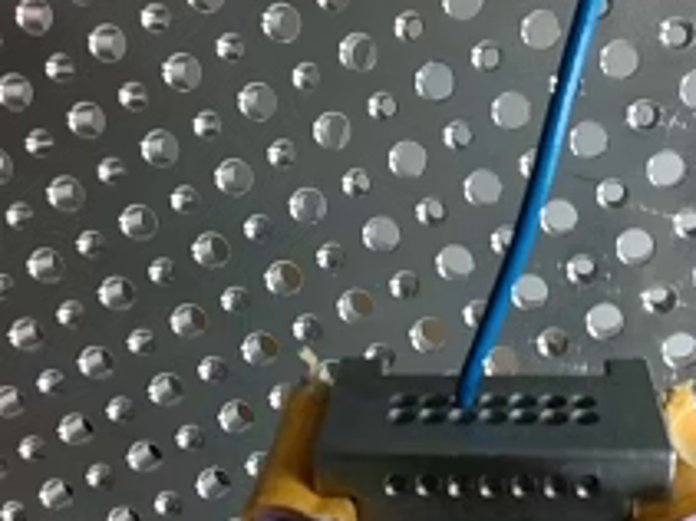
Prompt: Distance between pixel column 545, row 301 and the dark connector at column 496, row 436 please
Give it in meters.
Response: I get 0.127m.

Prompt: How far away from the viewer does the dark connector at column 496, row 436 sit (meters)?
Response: Roughly 0.120m from the viewpoint.

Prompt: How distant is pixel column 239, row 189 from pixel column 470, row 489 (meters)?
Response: Around 0.152m, point to point.

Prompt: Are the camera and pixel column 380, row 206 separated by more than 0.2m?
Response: yes

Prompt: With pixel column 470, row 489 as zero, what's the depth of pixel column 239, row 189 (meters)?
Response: Roughly 0.139m farther from the camera.

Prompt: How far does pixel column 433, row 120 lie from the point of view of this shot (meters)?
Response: Depth: 0.242m.

